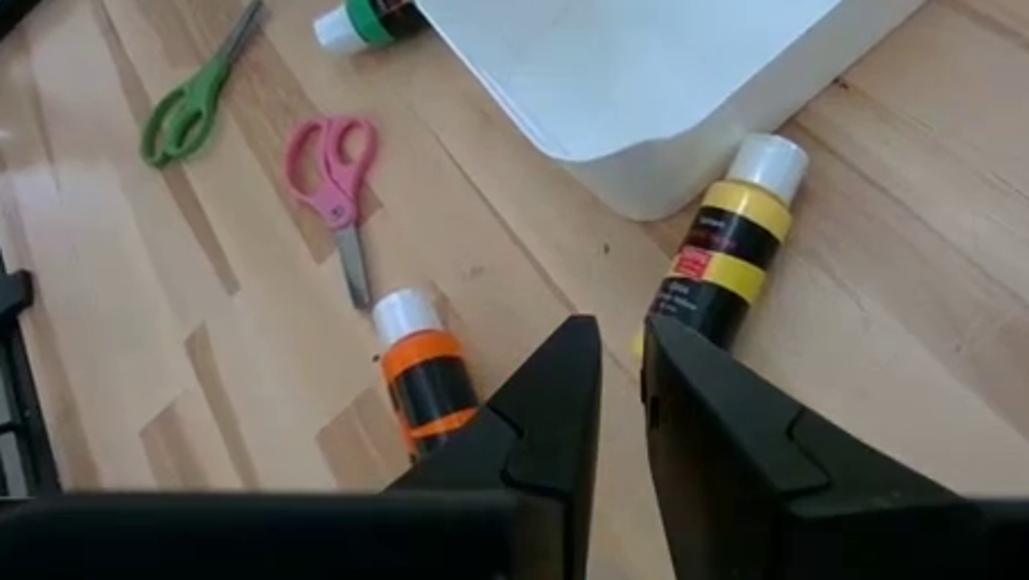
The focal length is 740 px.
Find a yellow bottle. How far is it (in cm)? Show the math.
Location: (741, 226)
Edge pixels: (695, 215), (774, 255)
Size in pixels = sqrt((774 - 695)^2 + (255 - 215)^2) = 89 px
True size ≈ 3.2 cm
Depth = focal length * true size / size in pixels = 740 * 3.2 / 89 = 26.6 cm
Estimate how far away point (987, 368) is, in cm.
25.0
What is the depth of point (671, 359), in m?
0.088
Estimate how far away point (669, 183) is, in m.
0.286
